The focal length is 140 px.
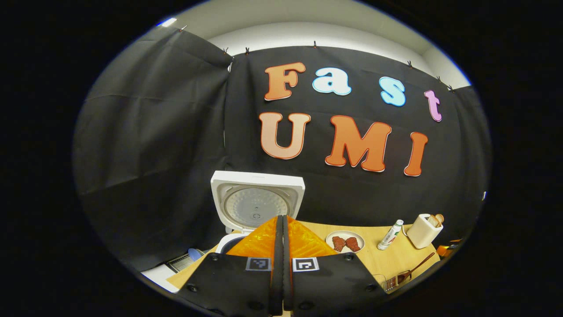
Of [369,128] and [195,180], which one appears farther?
[195,180]

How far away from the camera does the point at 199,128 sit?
0.76 metres

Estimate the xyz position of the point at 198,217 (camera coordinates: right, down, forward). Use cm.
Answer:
(-57.4, 44.8, 76.9)

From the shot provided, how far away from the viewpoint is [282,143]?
86.7 centimetres

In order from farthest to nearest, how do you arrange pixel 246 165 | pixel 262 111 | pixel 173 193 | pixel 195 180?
pixel 246 165
pixel 262 111
pixel 195 180
pixel 173 193

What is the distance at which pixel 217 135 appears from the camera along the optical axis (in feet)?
3.09

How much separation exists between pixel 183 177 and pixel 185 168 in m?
0.06

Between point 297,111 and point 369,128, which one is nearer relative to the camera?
point 369,128

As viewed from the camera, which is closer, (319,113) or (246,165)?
(319,113)

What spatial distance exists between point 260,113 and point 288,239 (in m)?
0.93

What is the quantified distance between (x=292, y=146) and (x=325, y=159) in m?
0.22

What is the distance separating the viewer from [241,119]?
98.0 cm

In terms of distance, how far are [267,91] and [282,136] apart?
1.277 feet

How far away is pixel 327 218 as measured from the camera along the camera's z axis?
0.81m

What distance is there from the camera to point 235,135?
1.02 metres

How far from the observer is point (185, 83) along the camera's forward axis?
0.57 metres

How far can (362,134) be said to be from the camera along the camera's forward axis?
69.1 cm

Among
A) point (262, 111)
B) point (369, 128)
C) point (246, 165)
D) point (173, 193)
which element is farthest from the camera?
point (246, 165)

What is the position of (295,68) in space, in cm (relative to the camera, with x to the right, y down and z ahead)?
(9.8, -71.7, 77.3)

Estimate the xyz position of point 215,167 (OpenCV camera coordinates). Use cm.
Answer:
(-47.8, 5.9, 93.5)

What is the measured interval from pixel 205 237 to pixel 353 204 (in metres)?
1.13

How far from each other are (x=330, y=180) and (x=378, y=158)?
1.064 ft

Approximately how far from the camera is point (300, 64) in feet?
2.49
